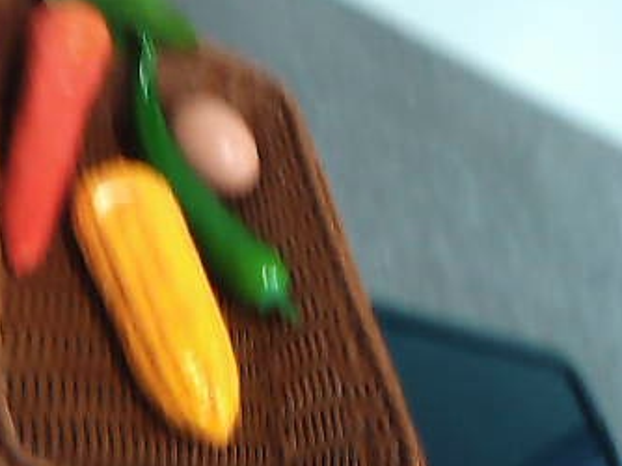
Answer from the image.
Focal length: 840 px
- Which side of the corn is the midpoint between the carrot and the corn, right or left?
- Left
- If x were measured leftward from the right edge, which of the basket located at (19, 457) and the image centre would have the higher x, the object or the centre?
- The object
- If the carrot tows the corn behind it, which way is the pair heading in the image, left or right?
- Left
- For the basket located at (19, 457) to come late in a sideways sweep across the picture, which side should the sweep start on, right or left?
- Right
